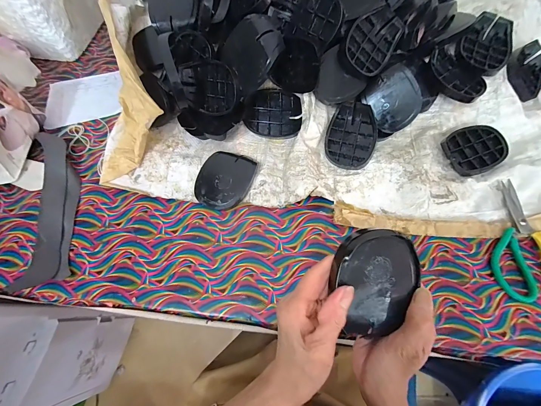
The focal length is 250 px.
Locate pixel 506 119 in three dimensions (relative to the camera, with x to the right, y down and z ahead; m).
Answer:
(0.440, -0.156, 0.476)

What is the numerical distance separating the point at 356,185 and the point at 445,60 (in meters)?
0.30

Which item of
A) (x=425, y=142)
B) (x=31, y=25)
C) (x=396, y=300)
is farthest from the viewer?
(x=31, y=25)

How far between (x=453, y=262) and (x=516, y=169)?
207 mm

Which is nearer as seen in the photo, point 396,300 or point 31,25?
point 396,300

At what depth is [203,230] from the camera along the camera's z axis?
1.409ft

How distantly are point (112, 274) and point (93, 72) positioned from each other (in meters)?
0.49

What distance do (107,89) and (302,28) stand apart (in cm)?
44.8

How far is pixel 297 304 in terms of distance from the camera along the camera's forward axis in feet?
0.76

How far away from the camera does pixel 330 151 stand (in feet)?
1.55

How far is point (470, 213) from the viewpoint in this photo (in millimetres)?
427

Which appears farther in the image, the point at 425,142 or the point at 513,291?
the point at 425,142

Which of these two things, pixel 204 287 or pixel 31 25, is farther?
pixel 31 25

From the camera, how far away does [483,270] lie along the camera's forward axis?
0.39 metres

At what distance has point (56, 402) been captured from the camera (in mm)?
695

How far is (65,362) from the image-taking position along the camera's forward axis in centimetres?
68.5

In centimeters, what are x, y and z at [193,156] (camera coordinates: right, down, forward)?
(-14.5, -8.7, 48.0)

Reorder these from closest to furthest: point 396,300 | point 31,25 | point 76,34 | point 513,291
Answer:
point 396,300
point 513,291
point 31,25
point 76,34

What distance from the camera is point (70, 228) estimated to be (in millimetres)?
438

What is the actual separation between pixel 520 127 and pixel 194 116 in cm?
60.9

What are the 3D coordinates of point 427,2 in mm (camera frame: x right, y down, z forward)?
(286, -364, 463)

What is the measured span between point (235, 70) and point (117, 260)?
369 mm

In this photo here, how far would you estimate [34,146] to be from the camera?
1.628 feet
